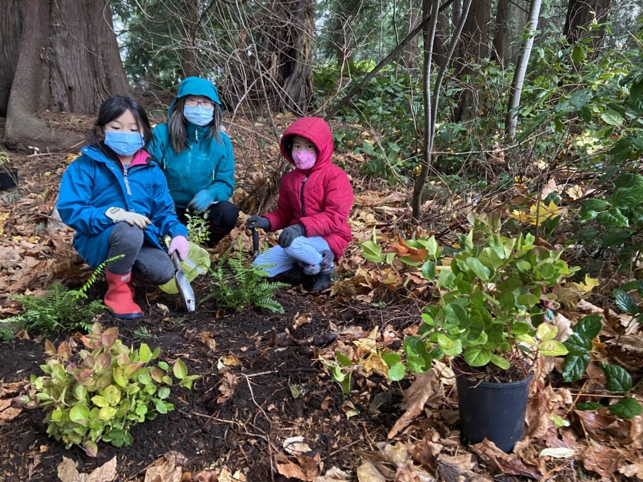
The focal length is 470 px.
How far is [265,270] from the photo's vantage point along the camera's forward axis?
3094 millimetres

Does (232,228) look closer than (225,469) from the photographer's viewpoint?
No

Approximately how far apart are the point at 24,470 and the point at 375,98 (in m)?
6.14

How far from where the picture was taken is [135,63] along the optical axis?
10852 millimetres

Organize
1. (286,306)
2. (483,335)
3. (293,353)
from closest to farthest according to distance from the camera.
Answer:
(483,335) → (293,353) → (286,306)

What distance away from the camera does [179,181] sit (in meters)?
3.64

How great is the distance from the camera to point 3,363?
7.51ft

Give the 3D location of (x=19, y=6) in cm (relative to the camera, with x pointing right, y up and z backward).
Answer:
(-415, 323, -650)

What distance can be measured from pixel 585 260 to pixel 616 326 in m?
0.55

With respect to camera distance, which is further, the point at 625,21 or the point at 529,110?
the point at 625,21

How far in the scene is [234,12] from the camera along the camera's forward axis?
12.6 feet

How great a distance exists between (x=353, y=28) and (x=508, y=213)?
2.62 meters

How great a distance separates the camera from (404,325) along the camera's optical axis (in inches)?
104

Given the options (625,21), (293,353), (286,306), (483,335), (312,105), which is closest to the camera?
(483,335)

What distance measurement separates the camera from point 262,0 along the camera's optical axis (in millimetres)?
4527

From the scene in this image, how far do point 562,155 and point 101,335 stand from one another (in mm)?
3763

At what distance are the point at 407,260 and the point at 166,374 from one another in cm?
123

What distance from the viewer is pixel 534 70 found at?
5633mm

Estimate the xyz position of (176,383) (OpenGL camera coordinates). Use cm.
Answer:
(-66, -64, -214)

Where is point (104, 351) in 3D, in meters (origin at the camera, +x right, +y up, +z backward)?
(-0.83, -0.42, -1.80)

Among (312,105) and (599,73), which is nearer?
(599,73)

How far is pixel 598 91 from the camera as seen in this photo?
2898 mm

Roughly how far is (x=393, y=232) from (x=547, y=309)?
2.17 meters
